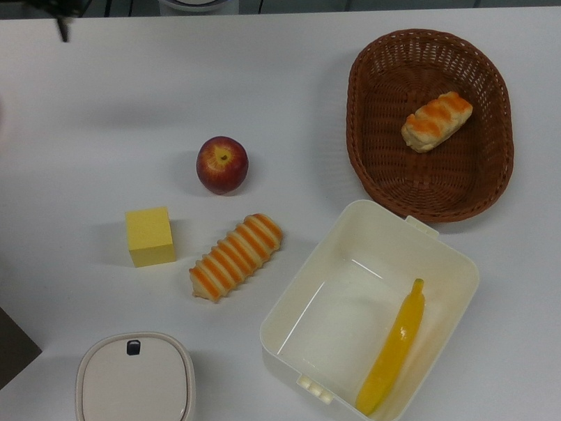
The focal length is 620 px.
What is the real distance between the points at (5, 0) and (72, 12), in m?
0.067
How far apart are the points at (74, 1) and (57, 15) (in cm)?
2.9
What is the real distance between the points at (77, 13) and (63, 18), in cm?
1.8
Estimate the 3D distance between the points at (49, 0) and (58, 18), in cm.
2.3
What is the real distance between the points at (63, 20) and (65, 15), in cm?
1.4
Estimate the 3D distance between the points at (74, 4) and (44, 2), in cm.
3.0
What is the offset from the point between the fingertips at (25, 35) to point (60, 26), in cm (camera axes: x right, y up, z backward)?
4.7, 0.2, 2.5
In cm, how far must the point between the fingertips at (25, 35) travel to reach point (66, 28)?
5.4
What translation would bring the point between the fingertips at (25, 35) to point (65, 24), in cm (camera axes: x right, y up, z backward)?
5.2, 0.5, 2.1
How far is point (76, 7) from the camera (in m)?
0.650
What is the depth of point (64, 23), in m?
0.677
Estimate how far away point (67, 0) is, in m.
0.640
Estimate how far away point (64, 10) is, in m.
0.659
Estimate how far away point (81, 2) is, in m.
0.658
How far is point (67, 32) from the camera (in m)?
0.691
